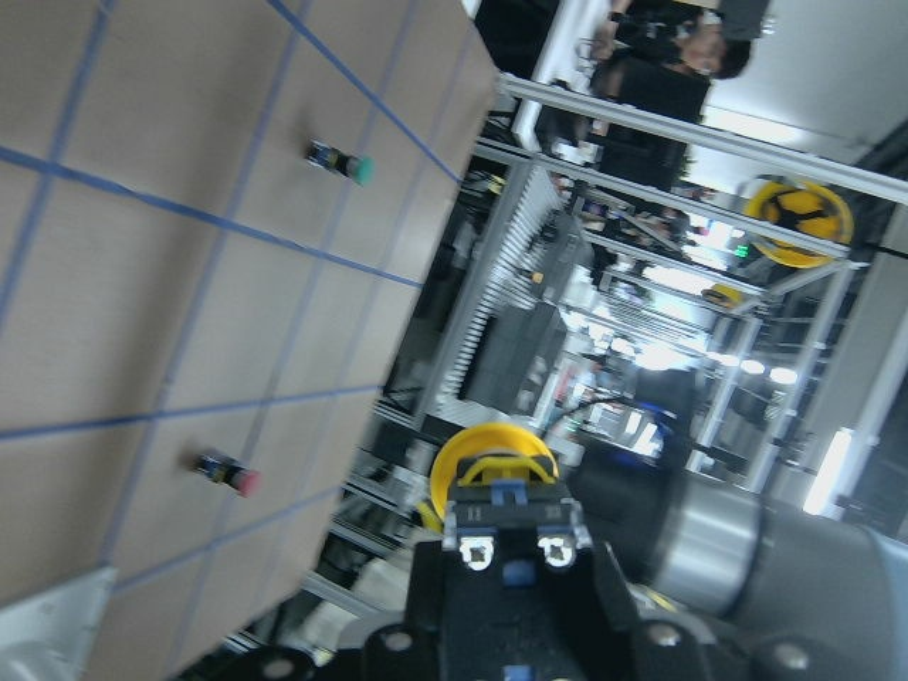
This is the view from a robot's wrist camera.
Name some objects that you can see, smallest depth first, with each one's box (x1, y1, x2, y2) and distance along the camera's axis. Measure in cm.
1. small bottle with green cap: [306, 140, 375, 186], 85.7 cm
2. small bottle with red cap: [194, 450, 260, 497], 90.3 cm
3. aluminum frame: [498, 74, 908, 204], 114.2 cm
4. aluminum frame: [413, 145, 532, 428], 201.4 cm

